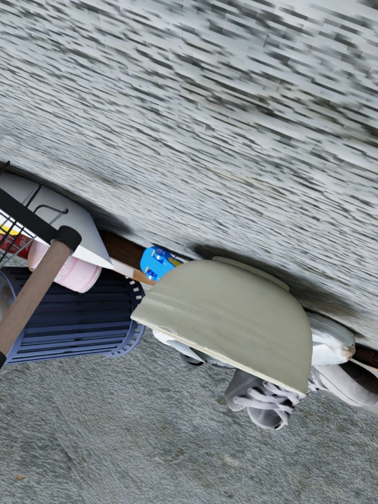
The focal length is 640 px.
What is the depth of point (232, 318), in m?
0.48
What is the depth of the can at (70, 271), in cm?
80.4
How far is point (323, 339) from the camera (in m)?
0.66
